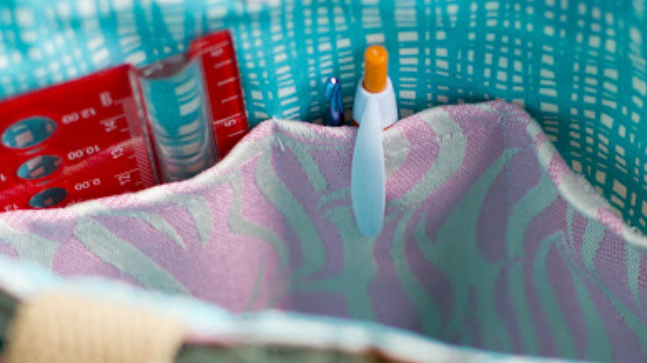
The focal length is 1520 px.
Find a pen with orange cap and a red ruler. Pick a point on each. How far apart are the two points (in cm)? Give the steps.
Pen with orange cap: at (371, 142), depth ≈ 40.6 cm
Red ruler: at (88, 135), depth ≈ 39.8 cm
Gap in the image plane ≈ 7.3 cm
Depth gap = 40.6 − 39.8 = 0.8 cm
Distance = √(gap in the image plane² + depth gap²) = √(7.3² + 0.8²) = 7.3 cm
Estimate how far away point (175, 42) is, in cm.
39.0
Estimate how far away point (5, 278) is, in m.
0.32
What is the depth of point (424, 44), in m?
0.41
